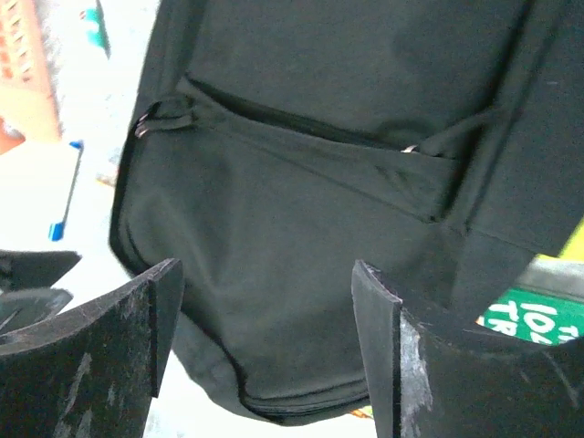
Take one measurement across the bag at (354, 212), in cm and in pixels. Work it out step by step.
Physical size: about 34.6 cm
Opposite edges: (113, 212), (582, 212)
Size in pixels = 582 - 113 = 469 px
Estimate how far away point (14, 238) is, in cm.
61.2
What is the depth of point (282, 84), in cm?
26.3
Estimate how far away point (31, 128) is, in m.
0.498
